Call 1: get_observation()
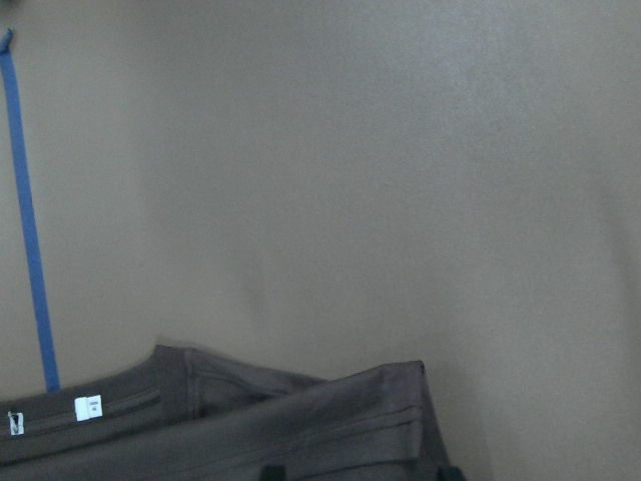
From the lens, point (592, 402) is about 22 centimetres away.
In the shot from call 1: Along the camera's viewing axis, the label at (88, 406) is 28 centimetres out.
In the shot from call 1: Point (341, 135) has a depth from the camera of 25 centimetres.
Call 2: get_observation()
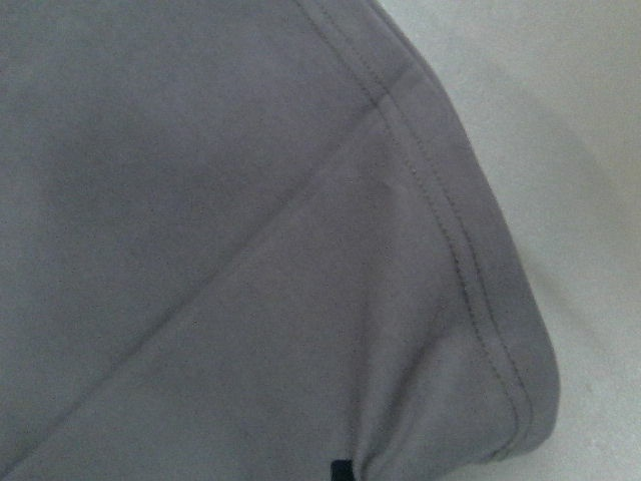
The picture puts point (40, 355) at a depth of 20 centimetres.
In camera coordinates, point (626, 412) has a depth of 18 centimetres.
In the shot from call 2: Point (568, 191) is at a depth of 18 centimetres.
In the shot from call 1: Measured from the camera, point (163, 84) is 27 centimetres away.
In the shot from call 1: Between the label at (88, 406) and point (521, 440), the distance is 24 centimetres.
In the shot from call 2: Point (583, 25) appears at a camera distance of 18 centimetres.
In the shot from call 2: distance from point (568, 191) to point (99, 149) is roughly 19 centimetres
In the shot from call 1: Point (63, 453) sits 28 centimetres from the camera.
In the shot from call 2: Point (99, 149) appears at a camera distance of 20 centimetres.
